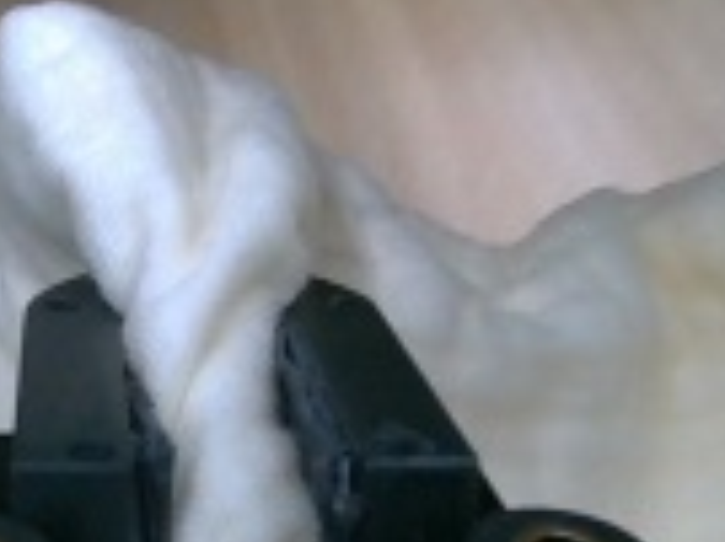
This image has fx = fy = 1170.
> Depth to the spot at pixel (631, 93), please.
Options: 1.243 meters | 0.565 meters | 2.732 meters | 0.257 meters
0.257 meters
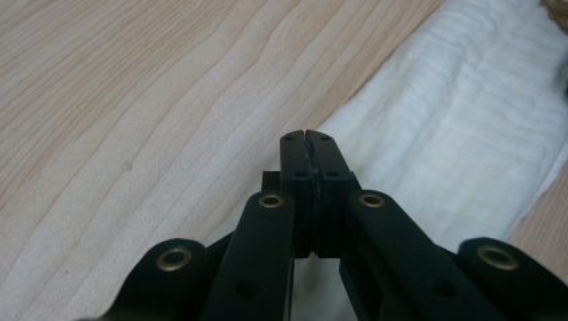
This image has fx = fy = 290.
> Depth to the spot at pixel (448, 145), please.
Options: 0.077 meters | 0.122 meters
0.122 meters
